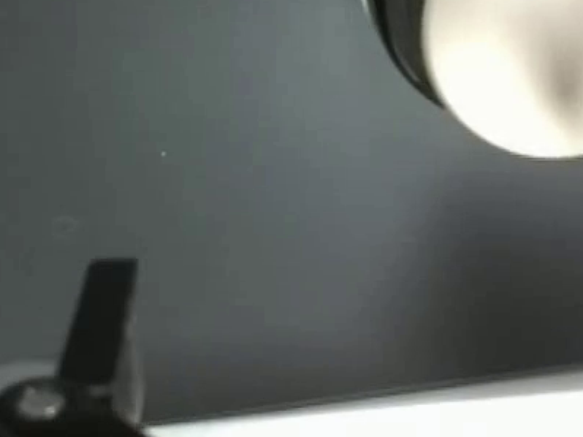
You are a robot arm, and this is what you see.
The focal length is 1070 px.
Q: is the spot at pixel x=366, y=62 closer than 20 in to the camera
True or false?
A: True
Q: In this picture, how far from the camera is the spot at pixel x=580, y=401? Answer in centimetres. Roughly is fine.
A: 36 cm
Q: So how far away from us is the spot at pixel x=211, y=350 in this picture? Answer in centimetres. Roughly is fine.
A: 36 cm
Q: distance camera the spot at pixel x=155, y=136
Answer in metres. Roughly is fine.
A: 0.32 m
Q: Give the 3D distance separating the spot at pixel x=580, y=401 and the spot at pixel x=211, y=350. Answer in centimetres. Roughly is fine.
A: 12 cm
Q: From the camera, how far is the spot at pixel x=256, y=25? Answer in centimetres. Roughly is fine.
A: 31 cm
